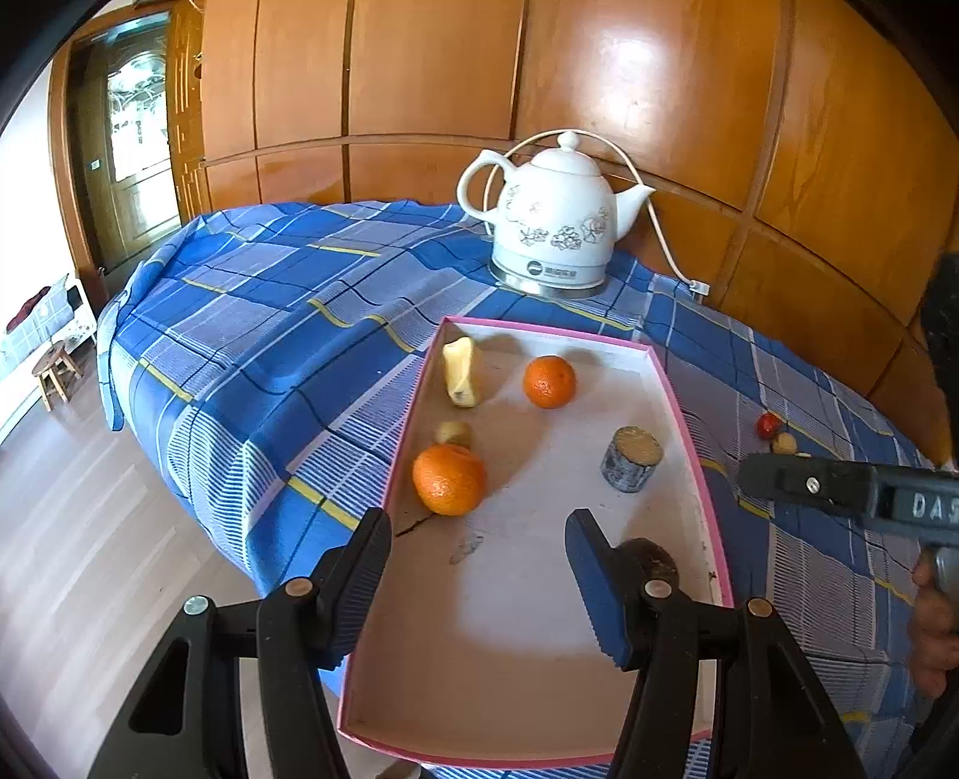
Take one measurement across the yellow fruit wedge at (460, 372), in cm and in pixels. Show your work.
Actual size ≈ 5.1 cm
Opposite edges: (460, 338), (460, 407)
Size in the image = 407 - 338 = 69 px
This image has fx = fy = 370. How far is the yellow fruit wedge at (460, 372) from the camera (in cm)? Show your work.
Depth = focal length · actual size / size in the image = 370 · 5.1 / 69 = 27.3 cm
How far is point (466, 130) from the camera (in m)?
0.486
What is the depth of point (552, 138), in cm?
44.1
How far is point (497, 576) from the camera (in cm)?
18.2
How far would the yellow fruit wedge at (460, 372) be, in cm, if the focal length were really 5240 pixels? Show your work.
Depth = focal length · actual size / size in the image = 5240 · 5.1 / 69 = 387.3 cm
